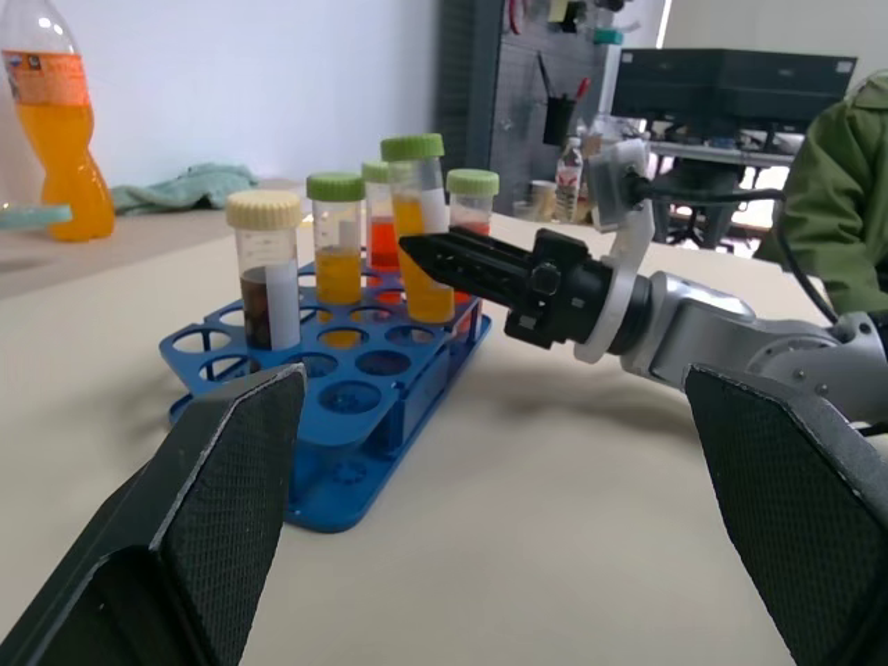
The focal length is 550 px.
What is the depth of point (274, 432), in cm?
8.6
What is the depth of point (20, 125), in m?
0.565
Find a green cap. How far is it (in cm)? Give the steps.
Pixel: (421, 146)
Endpoints: (381, 150), (443, 144)
Size in pixels = sqrt((443 - 381)**2 + (150 - 144)**2) = 62 px
Physical size ~ 3.3 cm
Depth = focal length * physical size / size in pixels = 550 * 3.3 / 62 = 29.3 cm
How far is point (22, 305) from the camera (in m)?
0.409
